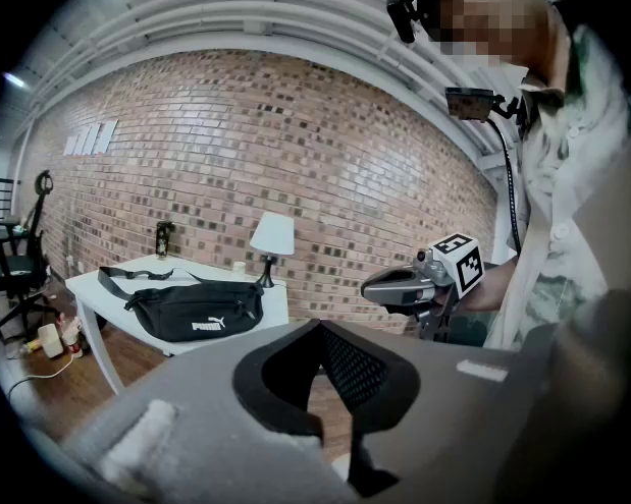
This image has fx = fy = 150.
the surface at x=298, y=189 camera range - 82.8 centimeters
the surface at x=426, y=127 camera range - 94.8 centimeters
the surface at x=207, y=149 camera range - 67.4 centimeters
